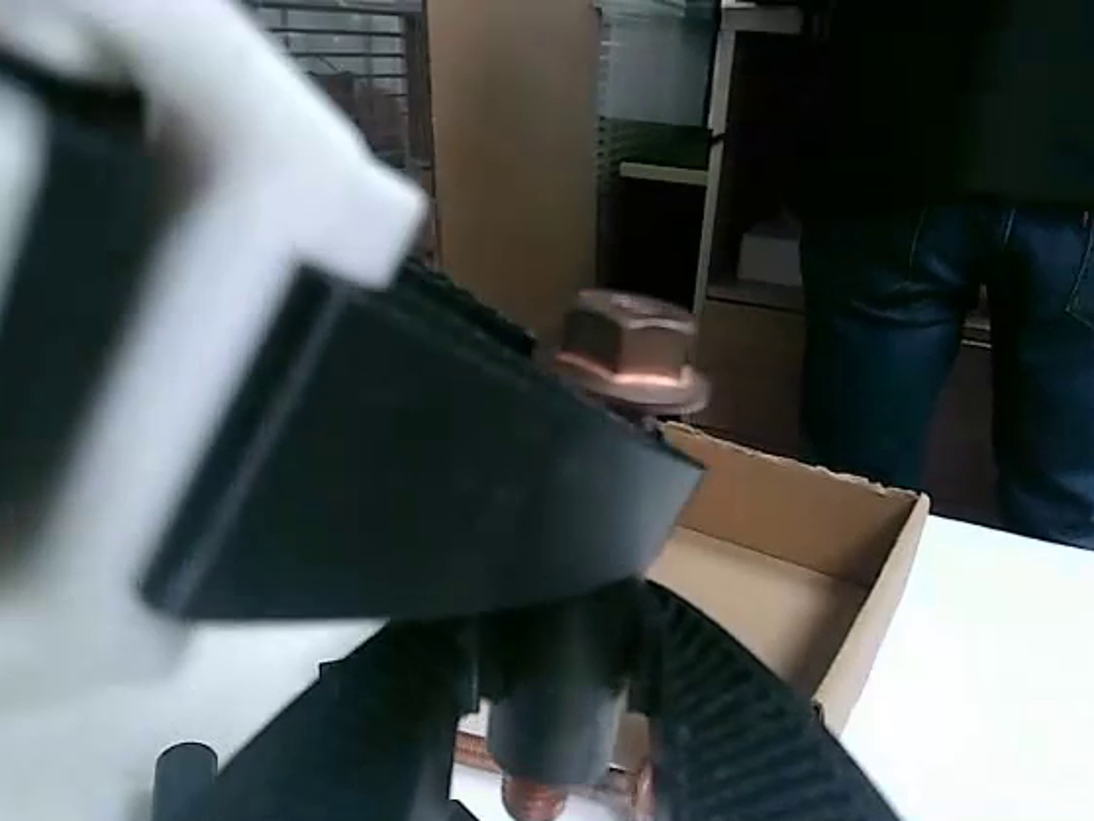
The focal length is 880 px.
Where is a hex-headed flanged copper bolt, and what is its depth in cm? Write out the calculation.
Location: (624, 351)
Edge pixels: (562, 340), (691, 365)
Size in pixels = √((691 − 562)² + (365 − 340)²) = 131 px
Real size ≈ 1.7 cm
Distance from the camera = focal length × real size / size in pixels = 880 × 1.7 / 131 = 11.4 cm
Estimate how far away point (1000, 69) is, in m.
0.68
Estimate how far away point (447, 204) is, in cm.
106.0
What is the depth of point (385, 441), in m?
0.07
